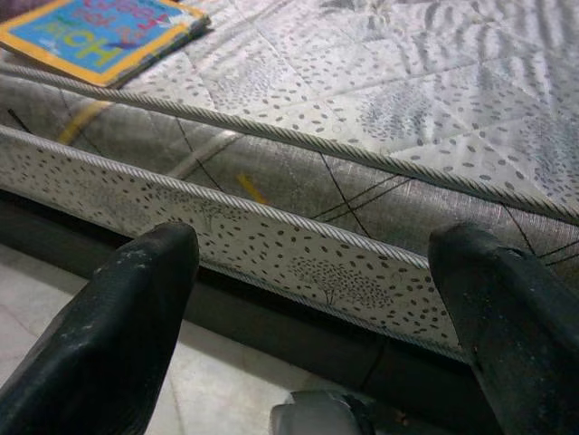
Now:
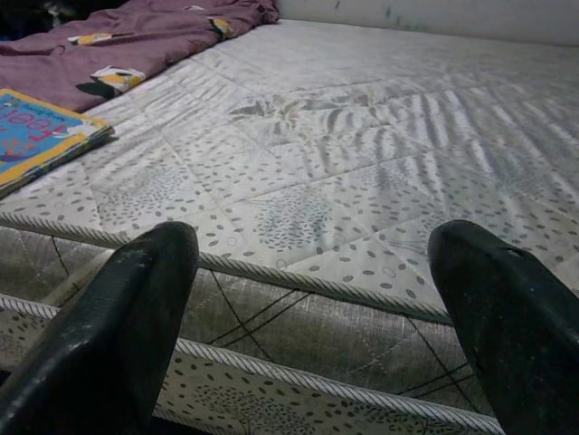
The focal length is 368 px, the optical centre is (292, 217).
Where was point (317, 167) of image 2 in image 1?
[416, 64]
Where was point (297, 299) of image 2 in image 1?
[399, 183]
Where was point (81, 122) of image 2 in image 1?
[180, 12]
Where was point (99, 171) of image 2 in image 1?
[203, 61]
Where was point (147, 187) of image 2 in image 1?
[250, 77]
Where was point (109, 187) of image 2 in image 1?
[215, 75]
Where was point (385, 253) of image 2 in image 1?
[486, 149]
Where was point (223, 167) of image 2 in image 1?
[320, 60]
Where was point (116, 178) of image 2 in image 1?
[220, 67]
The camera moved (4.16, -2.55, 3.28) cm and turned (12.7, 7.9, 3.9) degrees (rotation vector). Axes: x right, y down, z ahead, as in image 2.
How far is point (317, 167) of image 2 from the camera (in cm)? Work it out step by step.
In image 1: (416, 64)
Lens distortion: small
Corrected for the turn = (416, 64) rotated by (-12.7, -7.9, -3.9) degrees = (349, 151)
Disparity in x = 349 - 317 = 32 px
Pixels from centre = 349 - 292 = 57 px
Depth = (focal length * move right - pixels from centre * move ahead) / disparity = (368 * 4.16 - 57 * 3.28) / 32 = (1530.88 - 186.96) / 32 = 1343.92 / 32 = 42.0 cm
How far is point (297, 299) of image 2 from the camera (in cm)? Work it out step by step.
In image 1: (399, 183)
Lens distortion: small
Corrected for the turn = (399, 183) rotated by (-12.7, -7.9, -3.9) degrees = (346, 259)
Disparity in x = 346 - 297 = 49 px
Pixels from centre = 346 - 292 = 54 px
Depth = (focal length * move right - pixels from centre * move ahead) / disparity = (368 * 4.16 - 54 * 3.28) / 49 = (1530.88 - 177.12) / 49 = 1353.76 / 49 = 27.6 cm
